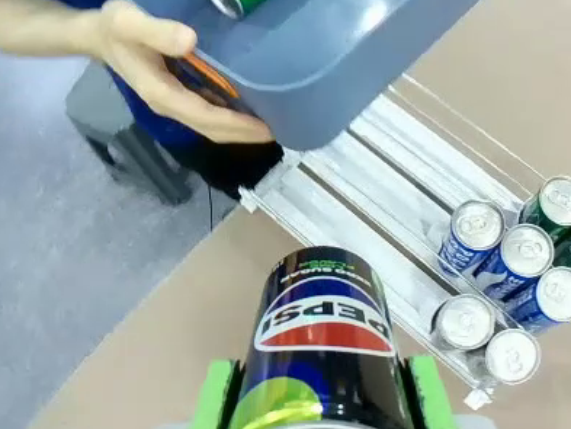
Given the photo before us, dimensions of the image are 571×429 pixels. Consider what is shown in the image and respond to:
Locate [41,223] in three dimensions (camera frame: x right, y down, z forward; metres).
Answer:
(-0.864, 0.029, 1.716)

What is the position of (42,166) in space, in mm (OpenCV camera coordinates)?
(-901, -178, 1797)

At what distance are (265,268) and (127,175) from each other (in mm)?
1210

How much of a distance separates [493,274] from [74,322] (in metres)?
1.430

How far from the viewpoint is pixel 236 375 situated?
140 mm

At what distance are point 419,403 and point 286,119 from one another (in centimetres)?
24.9

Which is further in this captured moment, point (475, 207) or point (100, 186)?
point (100, 186)

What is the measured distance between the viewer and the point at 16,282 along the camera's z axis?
5.425 ft

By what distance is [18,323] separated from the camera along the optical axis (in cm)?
160.3

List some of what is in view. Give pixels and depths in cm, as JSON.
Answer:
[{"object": "black Pepsi can", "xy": [320, 339], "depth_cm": 12.8}]

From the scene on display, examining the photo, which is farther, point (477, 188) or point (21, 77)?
point (21, 77)

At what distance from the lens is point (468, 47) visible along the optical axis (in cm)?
68.5

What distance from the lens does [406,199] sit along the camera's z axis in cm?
62.6

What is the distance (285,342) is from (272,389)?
0.73 inches

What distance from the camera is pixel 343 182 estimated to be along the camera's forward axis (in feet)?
2.120

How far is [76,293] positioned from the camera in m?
1.614

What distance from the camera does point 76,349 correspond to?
5.090 feet

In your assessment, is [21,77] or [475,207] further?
[21,77]
